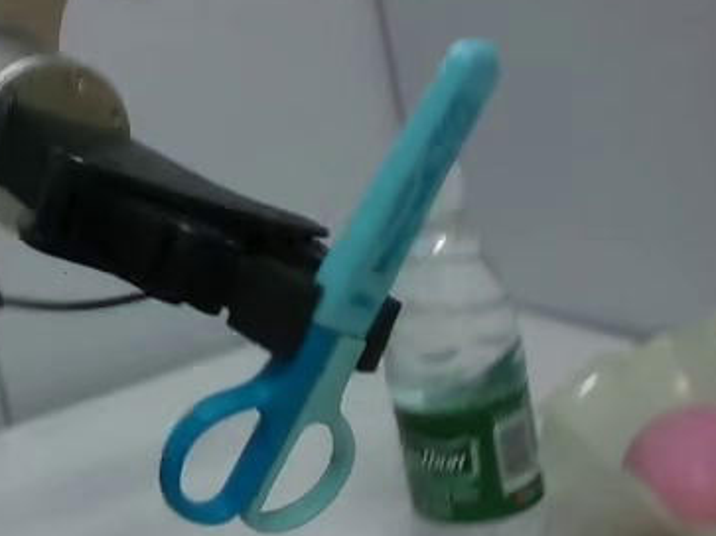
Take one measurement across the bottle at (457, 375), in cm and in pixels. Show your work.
Real span ~ 5.6 cm
Endpoints: (390, 387), (523, 365)
Span in the image = sqrt((523 - 390)**2 + (387 - 365)**2) = 135 px
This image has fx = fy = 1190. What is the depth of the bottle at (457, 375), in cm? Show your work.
Distance from the camera = focal length * real span / span in the image = 1190 * 5.6 / 135 = 49.4 cm
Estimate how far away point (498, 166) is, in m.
0.848
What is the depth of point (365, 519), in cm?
61.6
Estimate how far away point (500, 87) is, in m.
0.816
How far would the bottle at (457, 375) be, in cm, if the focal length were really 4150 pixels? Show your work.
Distance from the camera = focal length * real span / span in the image = 4150 * 5.6 / 135 = 172.1 cm
